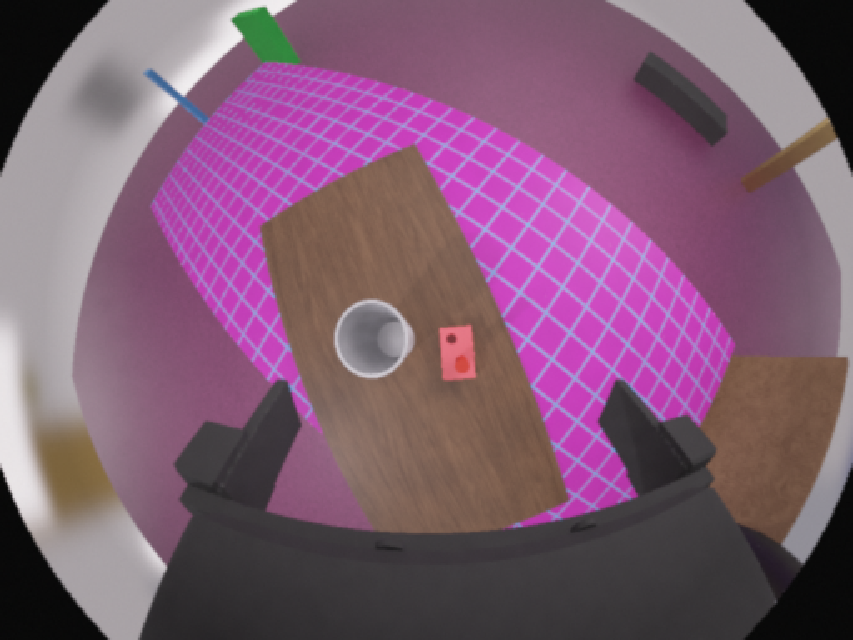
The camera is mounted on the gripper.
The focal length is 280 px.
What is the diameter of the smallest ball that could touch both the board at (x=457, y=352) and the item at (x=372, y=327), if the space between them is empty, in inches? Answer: ~1.3 inches
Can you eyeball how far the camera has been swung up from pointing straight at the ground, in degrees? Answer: ~8 degrees
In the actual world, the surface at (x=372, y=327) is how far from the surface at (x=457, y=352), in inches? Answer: ~4.4 inches
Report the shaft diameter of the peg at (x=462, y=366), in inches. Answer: ~0.6 inches
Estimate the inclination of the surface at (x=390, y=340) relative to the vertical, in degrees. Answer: ~90 degrees
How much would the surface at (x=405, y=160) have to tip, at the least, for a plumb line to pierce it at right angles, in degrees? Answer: ~0 degrees
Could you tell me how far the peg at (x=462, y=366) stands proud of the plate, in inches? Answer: ~2.6 inches
